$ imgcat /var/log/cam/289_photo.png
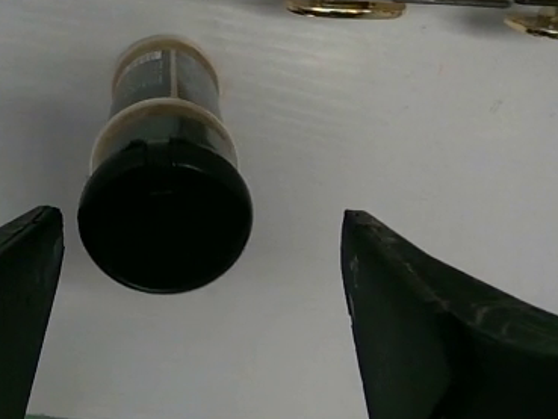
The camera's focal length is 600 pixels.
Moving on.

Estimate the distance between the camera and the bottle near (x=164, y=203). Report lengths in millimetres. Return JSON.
{"estimate_mm": 130}
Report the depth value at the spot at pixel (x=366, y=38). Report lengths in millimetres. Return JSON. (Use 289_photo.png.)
{"estimate_mm": 230}
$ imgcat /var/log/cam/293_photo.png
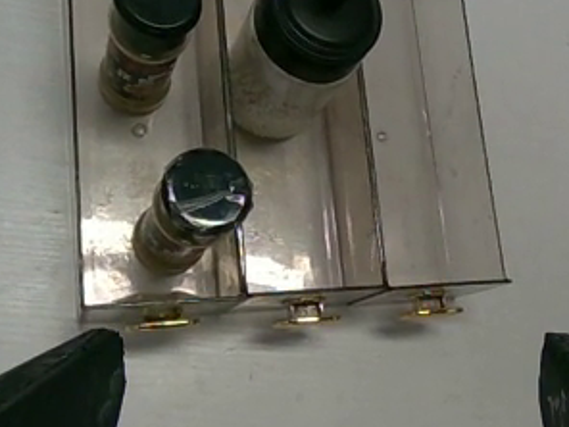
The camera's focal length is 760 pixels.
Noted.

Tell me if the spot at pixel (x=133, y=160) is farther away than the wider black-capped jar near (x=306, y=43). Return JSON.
{"estimate": true}
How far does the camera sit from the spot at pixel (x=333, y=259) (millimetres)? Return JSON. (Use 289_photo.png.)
{"estimate_mm": 279}
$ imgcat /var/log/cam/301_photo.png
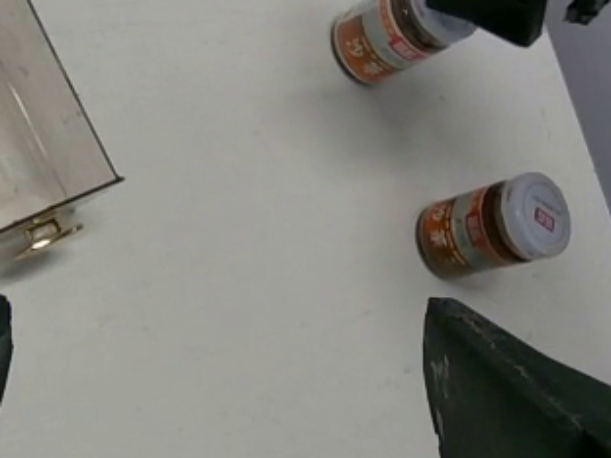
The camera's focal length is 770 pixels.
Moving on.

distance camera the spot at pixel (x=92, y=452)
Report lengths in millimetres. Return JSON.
{"estimate_mm": 412}
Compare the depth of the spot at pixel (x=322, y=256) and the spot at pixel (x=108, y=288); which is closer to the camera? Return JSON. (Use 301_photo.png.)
{"estimate": "spot at pixel (x=108, y=288)"}
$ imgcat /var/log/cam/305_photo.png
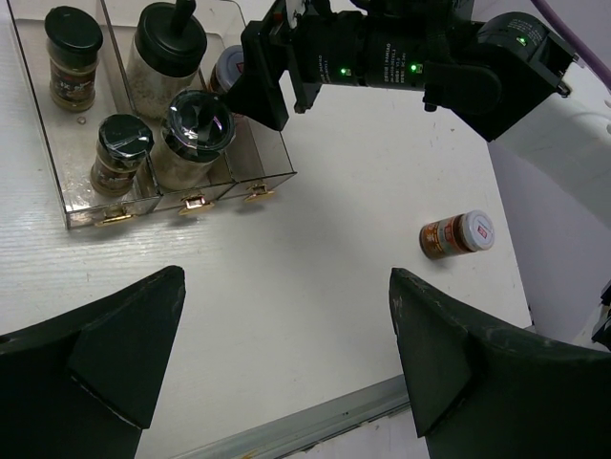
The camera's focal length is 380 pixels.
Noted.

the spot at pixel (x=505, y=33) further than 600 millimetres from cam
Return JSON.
{"estimate": false}
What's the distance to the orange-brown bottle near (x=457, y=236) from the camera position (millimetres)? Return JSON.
{"estimate_mm": 559}
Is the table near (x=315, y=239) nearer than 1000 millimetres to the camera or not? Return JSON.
{"estimate": true}
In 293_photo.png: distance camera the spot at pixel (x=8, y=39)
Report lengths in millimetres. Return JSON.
{"estimate_mm": 449}
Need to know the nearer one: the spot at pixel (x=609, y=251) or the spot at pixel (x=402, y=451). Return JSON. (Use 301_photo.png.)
{"estimate": "spot at pixel (x=402, y=451)"}
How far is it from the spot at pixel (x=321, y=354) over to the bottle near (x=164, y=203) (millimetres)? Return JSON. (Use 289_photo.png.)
{"estimate_mm": 196}
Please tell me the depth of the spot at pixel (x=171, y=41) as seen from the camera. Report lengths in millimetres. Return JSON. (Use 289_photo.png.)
{"estimate_mm": 215}
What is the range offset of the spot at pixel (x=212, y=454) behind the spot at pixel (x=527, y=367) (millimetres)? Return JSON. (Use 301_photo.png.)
{"estimate_mm": 350}
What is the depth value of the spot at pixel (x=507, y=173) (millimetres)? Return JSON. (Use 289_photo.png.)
{"estimate_mm": 271}
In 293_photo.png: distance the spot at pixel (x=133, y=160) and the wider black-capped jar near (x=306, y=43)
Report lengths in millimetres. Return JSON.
{"estimate_mm": 136}
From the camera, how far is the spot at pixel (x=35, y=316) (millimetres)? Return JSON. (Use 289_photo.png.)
{"estimate_mm": 127}
